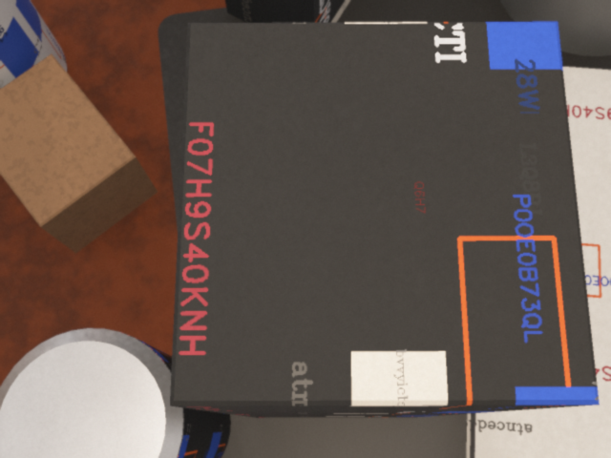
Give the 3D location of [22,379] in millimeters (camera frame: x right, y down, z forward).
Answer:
(-77, 41, 193)

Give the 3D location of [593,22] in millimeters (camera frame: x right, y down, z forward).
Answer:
(137, -98, 340)

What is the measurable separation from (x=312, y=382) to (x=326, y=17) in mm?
265

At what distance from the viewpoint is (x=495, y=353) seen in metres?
0.121

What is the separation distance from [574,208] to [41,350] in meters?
0.144

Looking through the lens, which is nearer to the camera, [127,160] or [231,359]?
[231,359]

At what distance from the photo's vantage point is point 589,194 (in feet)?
1.078

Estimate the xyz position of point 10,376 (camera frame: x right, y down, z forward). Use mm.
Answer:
(-81, 41, 196)

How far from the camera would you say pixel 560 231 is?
126mm

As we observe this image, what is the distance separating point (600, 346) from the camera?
0.310m

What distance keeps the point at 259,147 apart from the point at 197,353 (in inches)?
1.53

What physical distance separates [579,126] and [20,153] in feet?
0.832

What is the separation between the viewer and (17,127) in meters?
0.306

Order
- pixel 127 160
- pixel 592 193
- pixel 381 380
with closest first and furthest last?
pixel 381 380, pixel 127 160, pixel 592 193

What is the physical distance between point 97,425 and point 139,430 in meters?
0.011

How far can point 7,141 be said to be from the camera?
30.4 cm

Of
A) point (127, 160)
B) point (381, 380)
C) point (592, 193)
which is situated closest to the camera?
point (381, 380)

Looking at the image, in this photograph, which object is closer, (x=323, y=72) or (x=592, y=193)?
(x=323, y=72)

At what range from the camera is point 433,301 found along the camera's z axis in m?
0.123

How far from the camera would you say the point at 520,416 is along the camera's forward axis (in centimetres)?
30.2

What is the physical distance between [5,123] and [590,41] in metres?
0.279

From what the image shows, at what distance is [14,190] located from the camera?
0.979 ft
